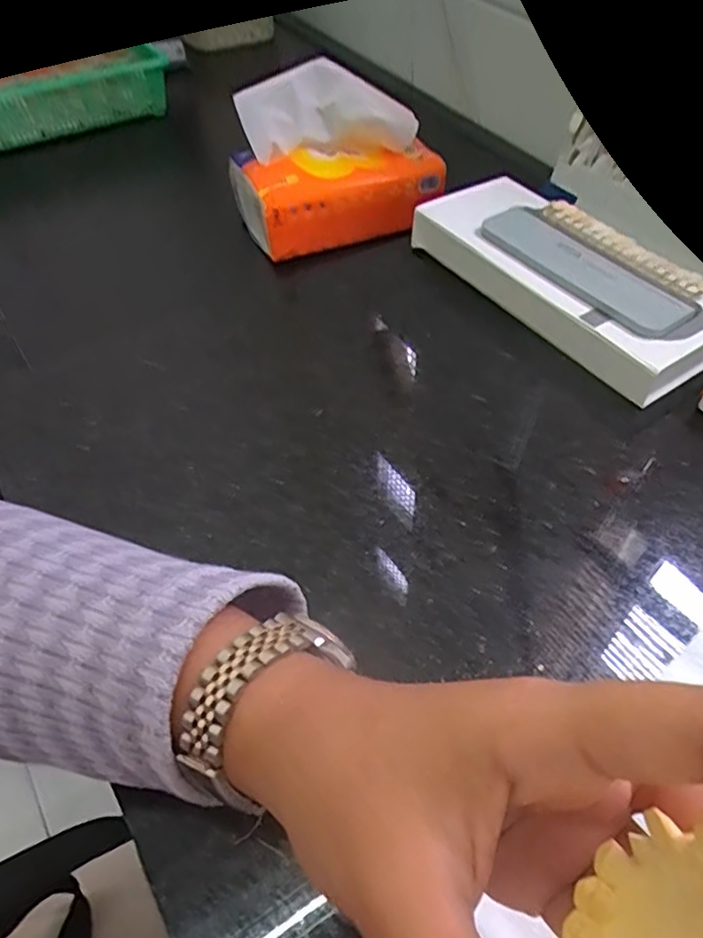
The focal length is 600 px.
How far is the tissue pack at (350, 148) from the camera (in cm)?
52.3
